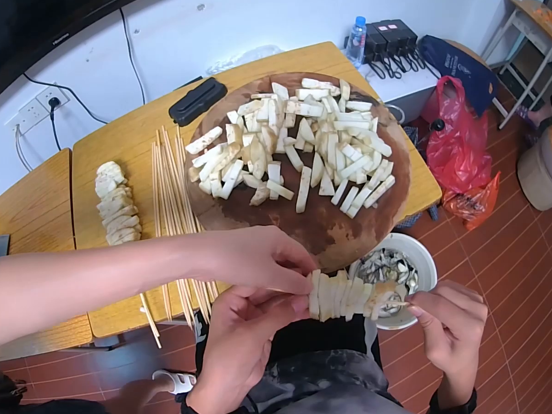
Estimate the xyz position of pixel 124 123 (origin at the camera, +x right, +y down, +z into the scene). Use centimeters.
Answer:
(-29.6, -16.4, 48.1)

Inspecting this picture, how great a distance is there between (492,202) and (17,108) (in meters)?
1.896

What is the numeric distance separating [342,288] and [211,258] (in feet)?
0.422

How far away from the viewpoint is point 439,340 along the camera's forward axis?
0.233 m

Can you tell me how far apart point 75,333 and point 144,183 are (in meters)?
0.289

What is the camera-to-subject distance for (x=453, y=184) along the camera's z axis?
3.460 ft

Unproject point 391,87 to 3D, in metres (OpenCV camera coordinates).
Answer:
(0.448, -0.458, 0.957)

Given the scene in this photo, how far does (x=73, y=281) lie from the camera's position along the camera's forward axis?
6.91 inches

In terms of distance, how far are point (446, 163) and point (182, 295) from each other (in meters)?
1.043

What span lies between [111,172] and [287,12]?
2.446ft

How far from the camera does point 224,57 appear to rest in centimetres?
81.6

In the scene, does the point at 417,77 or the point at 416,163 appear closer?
the point at 416,163

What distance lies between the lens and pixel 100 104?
2.417ft

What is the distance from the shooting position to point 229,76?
1.625ft

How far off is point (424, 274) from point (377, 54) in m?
0.872

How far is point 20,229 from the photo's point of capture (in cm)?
41.3

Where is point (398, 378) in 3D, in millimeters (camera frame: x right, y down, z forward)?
(479, 667, 880)

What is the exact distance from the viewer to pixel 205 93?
458 mm

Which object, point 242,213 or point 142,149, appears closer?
point 242,213

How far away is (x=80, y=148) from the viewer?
1.553ft

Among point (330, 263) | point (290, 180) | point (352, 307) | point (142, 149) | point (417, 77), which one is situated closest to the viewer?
point (352, 307)

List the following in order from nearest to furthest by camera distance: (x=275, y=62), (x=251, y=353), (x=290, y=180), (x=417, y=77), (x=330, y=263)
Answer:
(x=251, y=353)
(x=330, y=263)
(x=290, y=180)
(x=275, y=62)
(x=417, y=77)
